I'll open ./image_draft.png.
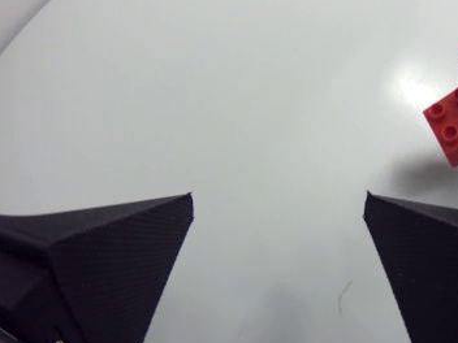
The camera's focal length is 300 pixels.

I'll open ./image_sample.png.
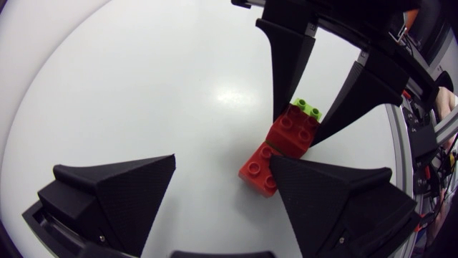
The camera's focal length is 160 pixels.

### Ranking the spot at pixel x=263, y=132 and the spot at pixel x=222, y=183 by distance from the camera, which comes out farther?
spot at pixel x=263, y=132

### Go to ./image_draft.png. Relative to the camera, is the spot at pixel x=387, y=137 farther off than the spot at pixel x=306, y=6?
no

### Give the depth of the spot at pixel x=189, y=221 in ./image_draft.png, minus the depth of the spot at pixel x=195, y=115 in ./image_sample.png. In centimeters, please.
-5.2

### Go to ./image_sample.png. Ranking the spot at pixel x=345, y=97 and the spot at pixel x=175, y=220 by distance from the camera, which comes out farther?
spot at pixel x=175, y=220

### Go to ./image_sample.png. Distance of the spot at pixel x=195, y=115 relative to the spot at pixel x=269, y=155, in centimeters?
8.9

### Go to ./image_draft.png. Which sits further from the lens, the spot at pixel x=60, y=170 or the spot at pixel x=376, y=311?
spot at pixel x=60, y=170

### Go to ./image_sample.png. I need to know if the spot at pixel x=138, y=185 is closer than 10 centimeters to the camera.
yes

